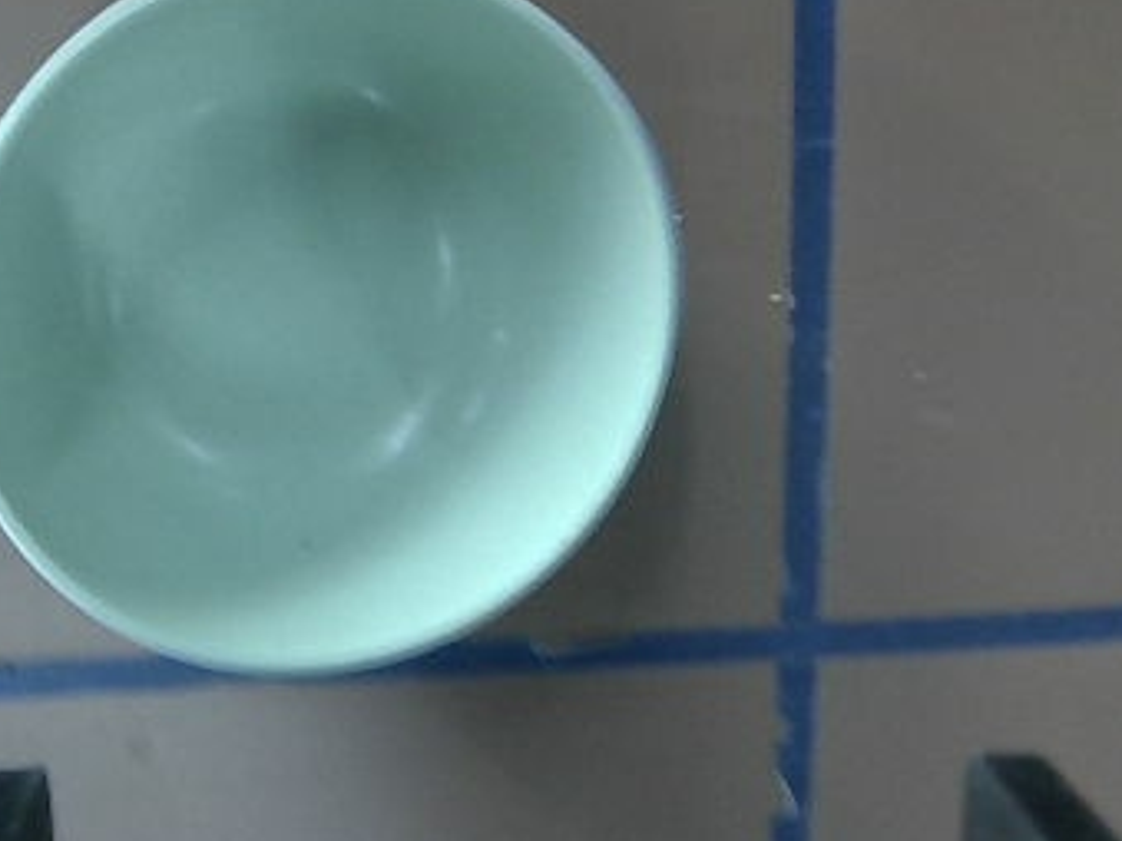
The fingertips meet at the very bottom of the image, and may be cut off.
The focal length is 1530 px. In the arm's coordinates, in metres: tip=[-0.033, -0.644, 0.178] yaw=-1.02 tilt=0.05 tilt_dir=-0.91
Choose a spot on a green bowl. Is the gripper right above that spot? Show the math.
Green bowl: pixel (316, 259)
Where the gripper would land: (399, 416)
Error right in the image ≈ -0.017 m
Error up in the image ≈ 0.037 m
Image right, in the arm's axes = (cos(yaw), sin(yaw)) = (cos(-1.02), sin(-1.02)) = (0.523, -0.852)
Image up, in the arm's axes = (-sin(yaw), cos(yaw)) = (0.852, 0.523)
Move = error right × image right + error up × image up = -0.017 × (0.523, -0.852) + 0.037 × (0.852, 0.523) = (0.023, 0.034) m
Goal = tip + move = (-0.033, -0.644) + (0.023, 0.034) = (-0.010, -0.610) m
Distance to move = √(0.023² + 0.034²) = 0.041 m
Lined up (within 0.02 m)? 0.041 ≥ 0.02, so no
